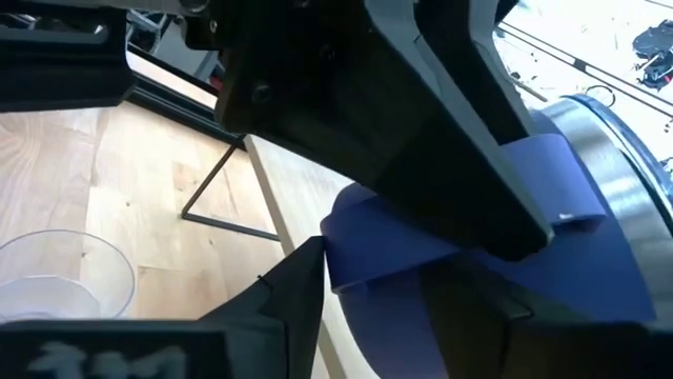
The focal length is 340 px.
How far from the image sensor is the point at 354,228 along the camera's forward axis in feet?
0.306

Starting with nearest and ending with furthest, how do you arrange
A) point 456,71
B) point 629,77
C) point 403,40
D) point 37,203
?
point 403,40
point 456,71
point 37,203
point 629,77

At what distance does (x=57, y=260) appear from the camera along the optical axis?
273mm

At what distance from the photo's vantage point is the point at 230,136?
62.7cm

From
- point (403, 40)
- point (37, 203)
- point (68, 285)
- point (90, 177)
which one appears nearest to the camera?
point (403, 40)

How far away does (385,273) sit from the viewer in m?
0.087

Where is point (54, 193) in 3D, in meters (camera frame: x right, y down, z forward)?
(-0.272, 0.002, 0.322)

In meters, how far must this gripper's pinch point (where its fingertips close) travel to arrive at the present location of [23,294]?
0.283

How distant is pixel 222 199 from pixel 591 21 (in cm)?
329.8

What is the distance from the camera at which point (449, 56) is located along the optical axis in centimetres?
10.0

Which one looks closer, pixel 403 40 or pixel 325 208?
pixel 403 40

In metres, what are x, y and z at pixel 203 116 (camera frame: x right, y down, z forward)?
(-0.238, -0.133, 0.602)

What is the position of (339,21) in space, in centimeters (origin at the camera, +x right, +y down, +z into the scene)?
(0.0, -3.6, 7.3)

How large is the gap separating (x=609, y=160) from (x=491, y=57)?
42 mm

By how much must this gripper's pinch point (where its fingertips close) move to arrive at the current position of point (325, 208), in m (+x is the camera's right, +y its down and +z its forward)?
(-0.023, 0.000, 0.246)

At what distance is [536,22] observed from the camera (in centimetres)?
287.1

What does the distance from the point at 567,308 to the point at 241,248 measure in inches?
16.87

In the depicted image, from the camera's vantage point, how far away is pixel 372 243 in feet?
0.296

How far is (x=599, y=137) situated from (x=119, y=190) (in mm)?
428

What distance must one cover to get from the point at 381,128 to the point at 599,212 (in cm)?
5.5

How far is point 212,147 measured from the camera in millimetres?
585

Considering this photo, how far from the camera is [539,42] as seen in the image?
2890 millimetres

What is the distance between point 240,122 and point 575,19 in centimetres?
350.0

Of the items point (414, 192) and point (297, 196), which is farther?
point (297, 196)

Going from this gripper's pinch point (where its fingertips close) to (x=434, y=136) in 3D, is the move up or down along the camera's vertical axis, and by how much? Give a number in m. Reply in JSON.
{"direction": "up", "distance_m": 0.030}

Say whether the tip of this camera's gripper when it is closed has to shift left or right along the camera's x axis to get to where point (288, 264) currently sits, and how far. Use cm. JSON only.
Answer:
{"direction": "left", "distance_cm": 2.2}
